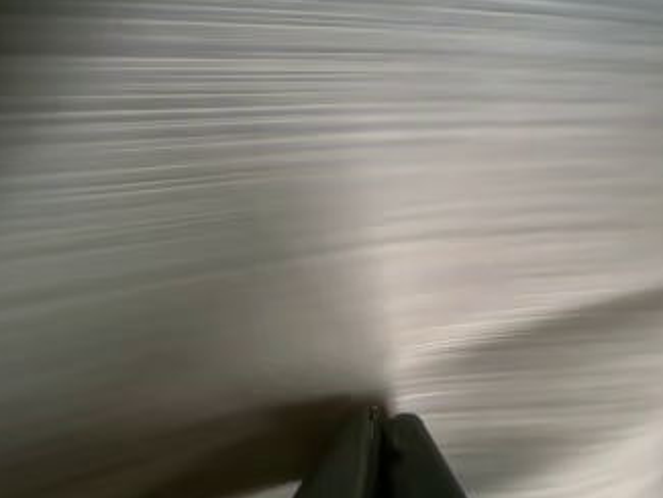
Operator: Please tell me whether pixel x=221, y=296 or pixel x=629, y=76 is farther from the camera. Format: JSON
Robot: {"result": "pixel x=629, y=76"}
Operator: For this image, is pixel x=535, y=276 less than 20 cm away from the camera? Format: JSON
Robot: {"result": true}
Operator: Estimate the distance from the camera to pixel x=202, y=201. Answer in centimeters. Format: JSON
Robot: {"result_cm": 10.9}
